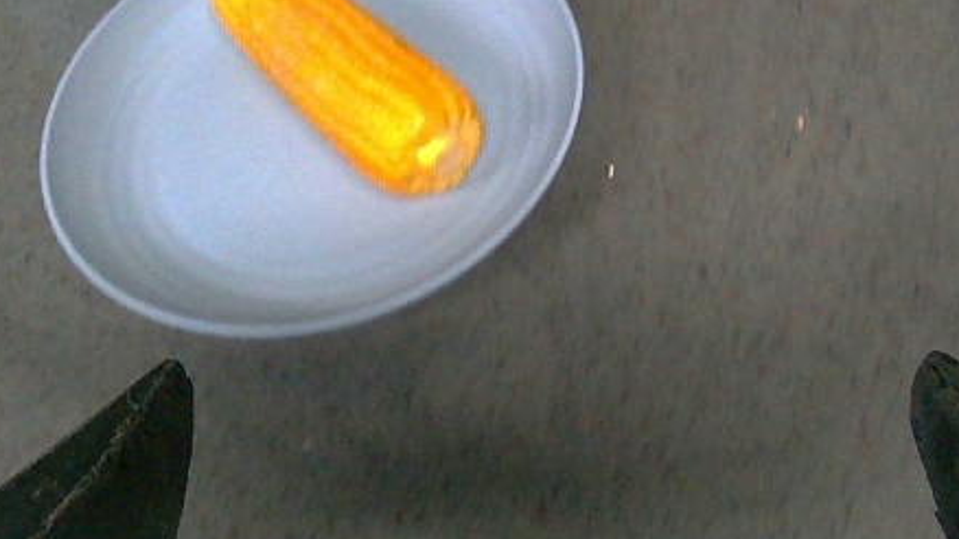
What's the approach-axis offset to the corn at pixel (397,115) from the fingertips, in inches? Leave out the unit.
8.3
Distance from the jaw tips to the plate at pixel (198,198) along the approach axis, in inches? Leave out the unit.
9.1
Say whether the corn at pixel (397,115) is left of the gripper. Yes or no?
yes
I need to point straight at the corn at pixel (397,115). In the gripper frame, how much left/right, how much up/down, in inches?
1.5 left and 2.6 down
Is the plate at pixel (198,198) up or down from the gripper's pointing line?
down
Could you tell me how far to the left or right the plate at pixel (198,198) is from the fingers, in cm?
12.3 left
